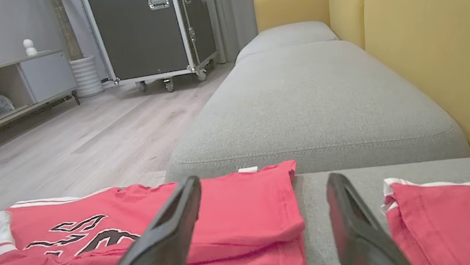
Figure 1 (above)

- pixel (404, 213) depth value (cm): 21.2
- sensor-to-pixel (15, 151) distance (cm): 203.9
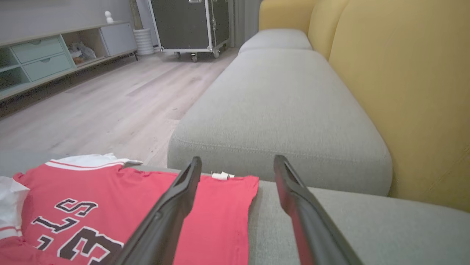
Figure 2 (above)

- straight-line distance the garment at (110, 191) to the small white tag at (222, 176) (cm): 17.2
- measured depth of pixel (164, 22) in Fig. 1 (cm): 251.9
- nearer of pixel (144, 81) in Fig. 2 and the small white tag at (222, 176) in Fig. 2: small white tag at (222, 176) in Fig. 2
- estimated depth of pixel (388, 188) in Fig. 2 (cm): 40.0
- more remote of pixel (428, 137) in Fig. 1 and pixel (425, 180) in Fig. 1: pixel (428, 137) in Fig. 1
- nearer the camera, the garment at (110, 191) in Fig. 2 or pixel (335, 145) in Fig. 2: garment at (110, 191) in Fig. 2
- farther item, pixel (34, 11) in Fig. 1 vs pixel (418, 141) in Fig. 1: pixel (34, 11) in Fig. 1
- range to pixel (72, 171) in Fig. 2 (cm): 32.0
